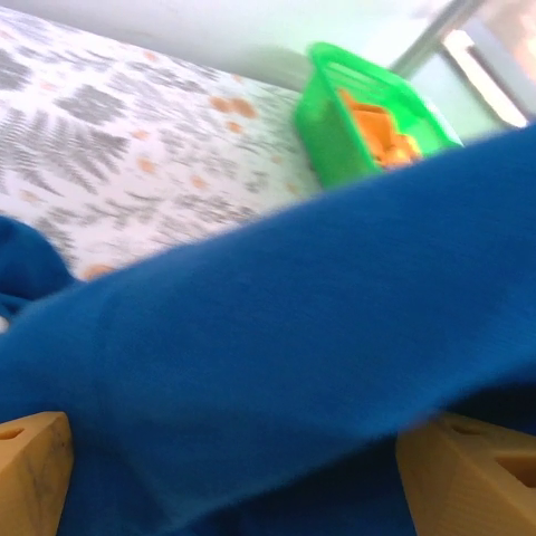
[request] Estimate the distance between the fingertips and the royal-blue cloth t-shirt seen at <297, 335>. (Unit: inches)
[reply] Approximately 1.3 in.
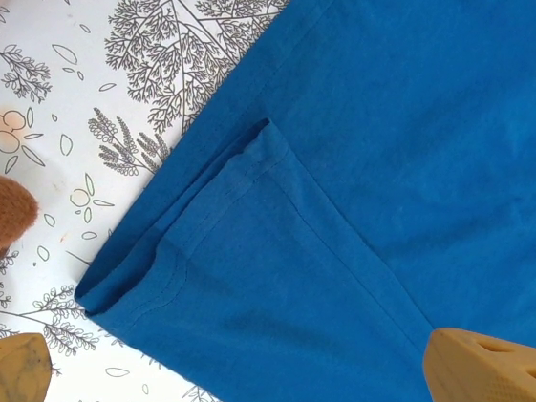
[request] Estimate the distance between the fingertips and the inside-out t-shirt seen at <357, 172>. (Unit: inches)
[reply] Approximately 5.8 in.
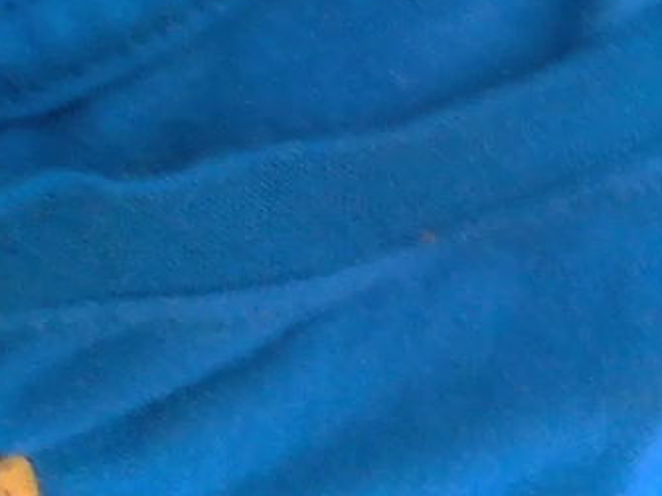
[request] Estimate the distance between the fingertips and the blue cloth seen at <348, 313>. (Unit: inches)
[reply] Approximately 0.9 in.
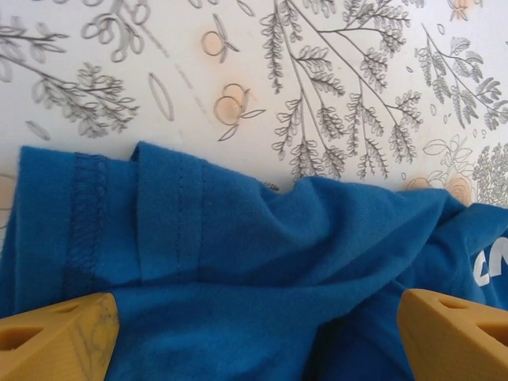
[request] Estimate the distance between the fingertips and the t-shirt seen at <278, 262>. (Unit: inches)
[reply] Approximately 0.6 in.
